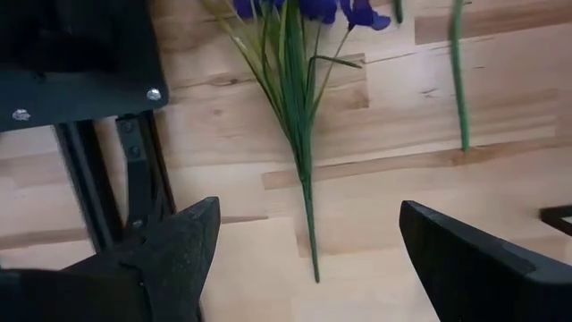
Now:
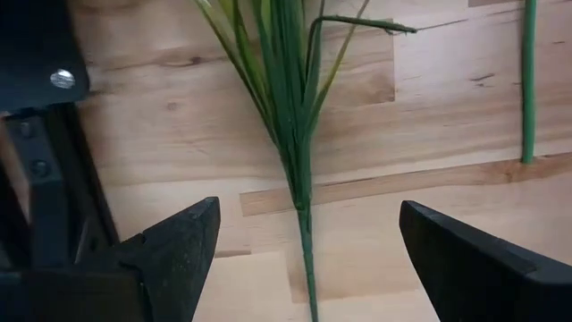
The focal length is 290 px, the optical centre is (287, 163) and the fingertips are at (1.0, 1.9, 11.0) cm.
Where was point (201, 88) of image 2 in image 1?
[237, 99]
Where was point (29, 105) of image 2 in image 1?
[129, 112]
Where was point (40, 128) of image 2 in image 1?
[136, 126]
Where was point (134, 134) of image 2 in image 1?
[191, 131]
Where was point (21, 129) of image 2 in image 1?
[124, 126]
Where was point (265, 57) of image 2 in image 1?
[281, 80]
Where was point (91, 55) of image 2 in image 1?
[165, 78]
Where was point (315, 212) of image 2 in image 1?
[315, 187]
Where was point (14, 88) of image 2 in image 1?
[123, 101]
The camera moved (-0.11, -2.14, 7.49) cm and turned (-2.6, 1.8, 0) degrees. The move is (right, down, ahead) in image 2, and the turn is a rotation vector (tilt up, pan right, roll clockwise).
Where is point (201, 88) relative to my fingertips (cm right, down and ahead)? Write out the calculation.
Match in image 1: (237, 99)
Lens distortion: small
With the camera's turn undone = (237, 99) rotated by (2.6, -1.8, 0) degrees = (227, 85)
Parallax in x = 227 - 201 = 26 px
Pixels from centre = 227 - 287 = -60 px
Depth = (focal length · move right - pixels from centre · move ahead) / parallax = (290 · (-0.11) - (-60) · 7.49) / 26 = (-31.9 - (-449.4)) / 26 = 417.5 / 26 = 16.1 cm
Right of the camera = (x - centre x) · depth / focal length = (201 - 287) · 16.1 / 290 = -4.8 cm
Down from the camera = (y - centre y) · depth / focal length = (88 - 163) · 16.1 / 290 = -4.2 cm
Offset = (right, down, depth) - fingertips = (-4.8, -4.2, 16.1) - (1.0, 1.9, 11.0) = (-5.8, -6.1, 5.1) cm
If I closed now, would that point be between the fingertips? no
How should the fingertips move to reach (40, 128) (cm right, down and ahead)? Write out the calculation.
Match in image 1: (136, 126)
Lens distortion: small
With the camera's turn undone = (136, 126) rotated by (2.6, -1.8, 0) degrees = (123, 112)
Parallax in x = 123 - 40 = 83 px
Pixels from centre = 123 - 287 = -164 px
Depth = (focal length · move right - pixels from centre · move ahead) / parallax = (290 · (-0.11) - (-164) · 7.49) / 83 = (-31.9 - (-1228.36)) / 83 = 1196.46 / 83 = 14.4 cm
Right of the camera ≈ -12.4 cm
Down from the camera ≈ -1.8 cm
Offset = (right, down, depth) - fingertips = (-12.4, -1.8, 14.4) - (1.0, 1.9, 11.0) = (-13.4, -3.7, 3.4) cm
If I closed now, would that point be between the fingertips? no
